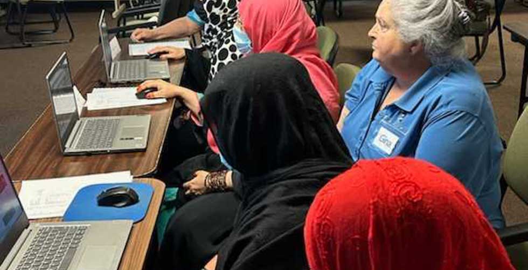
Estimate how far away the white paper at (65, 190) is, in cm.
153.9
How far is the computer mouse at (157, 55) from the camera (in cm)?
266.8
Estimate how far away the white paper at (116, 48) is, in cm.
273.2
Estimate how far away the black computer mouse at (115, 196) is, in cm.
145.8
